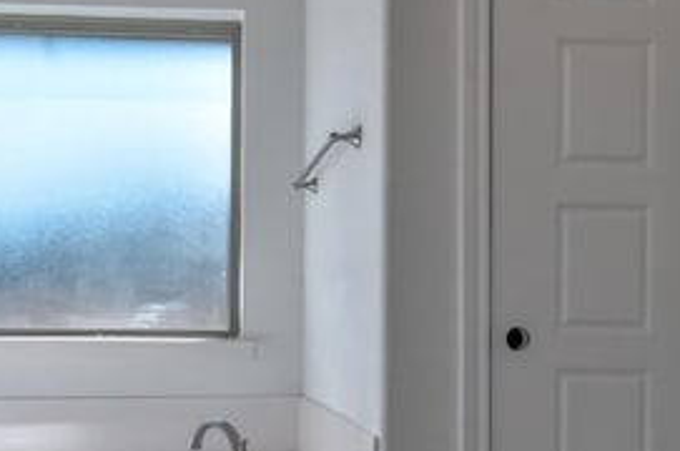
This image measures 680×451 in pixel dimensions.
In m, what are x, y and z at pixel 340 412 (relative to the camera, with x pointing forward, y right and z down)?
(2.09, 0.00, 0.48)

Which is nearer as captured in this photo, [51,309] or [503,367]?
[503,367]

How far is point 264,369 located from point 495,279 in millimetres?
1069

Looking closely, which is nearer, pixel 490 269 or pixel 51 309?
pixel 490 269

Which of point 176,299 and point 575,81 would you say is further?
point 176,299

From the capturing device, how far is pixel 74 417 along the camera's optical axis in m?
2.48

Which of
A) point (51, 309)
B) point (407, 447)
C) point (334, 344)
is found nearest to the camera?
point (407, 447)

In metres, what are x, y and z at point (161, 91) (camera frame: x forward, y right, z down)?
(2.77, -0.60, -0.44)

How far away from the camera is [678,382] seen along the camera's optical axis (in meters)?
1.84

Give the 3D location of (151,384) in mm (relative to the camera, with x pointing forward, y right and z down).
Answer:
(2549, -605, 511)

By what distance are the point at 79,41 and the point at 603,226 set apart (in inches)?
70.2

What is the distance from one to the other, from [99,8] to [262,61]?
55 cm

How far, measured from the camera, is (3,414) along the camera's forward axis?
7.99 feet

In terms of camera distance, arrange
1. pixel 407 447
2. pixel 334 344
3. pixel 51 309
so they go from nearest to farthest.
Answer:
pixel 407 447
pixel 334 344
pixel 51 309

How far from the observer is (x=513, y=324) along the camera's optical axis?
1.79 m

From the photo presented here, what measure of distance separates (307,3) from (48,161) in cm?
98

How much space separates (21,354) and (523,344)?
157cm

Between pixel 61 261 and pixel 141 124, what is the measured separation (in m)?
0.53

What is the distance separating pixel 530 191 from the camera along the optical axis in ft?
5.99

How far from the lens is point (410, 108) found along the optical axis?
1791 millimetres

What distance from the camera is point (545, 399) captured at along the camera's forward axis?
179 cm

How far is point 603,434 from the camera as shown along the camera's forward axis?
1.80 metres

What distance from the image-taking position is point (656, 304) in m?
1.85
